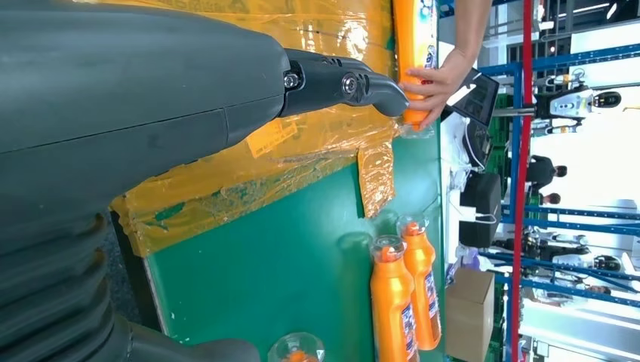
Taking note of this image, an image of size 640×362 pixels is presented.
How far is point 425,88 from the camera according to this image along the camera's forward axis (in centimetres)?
55.1

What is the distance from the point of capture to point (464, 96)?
2.784 feet

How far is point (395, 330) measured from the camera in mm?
532

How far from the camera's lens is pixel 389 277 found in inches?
20.68

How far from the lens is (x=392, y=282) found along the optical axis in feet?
1.72
